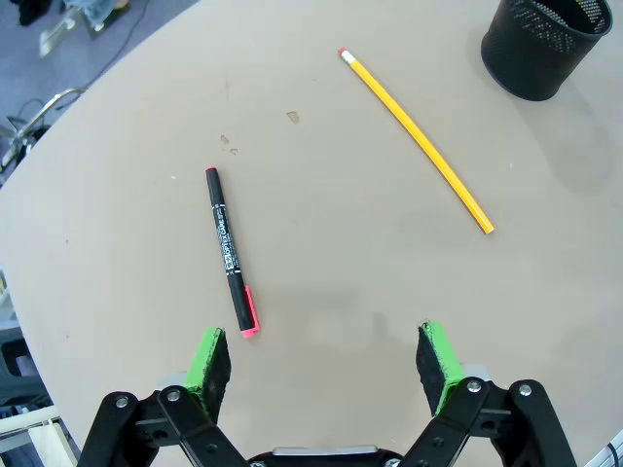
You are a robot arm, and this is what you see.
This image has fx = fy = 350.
> Pixel (141,231): how much farther than pixel (543,265)? [millimeters]
About 52 mm.
> Estimate depth: pixel (188,299). [millimeters]
About 264 mm.
> Depth of pixel (358,32) from the viewer? [millimeters]
About 268 mm.
> Please report the distance between the lens and pixel (102,281). [millimeters]
About 279 mm.
> Please estimate how far pixel (188,299) lies from pixel (141,231). [millimeters]
About 73 mm.
> Say the depth of pixel (605,142). [millimeters]
About 224 mm.
> Give me the depth of pixel (586,402). [millimeters]
About 204 mm.
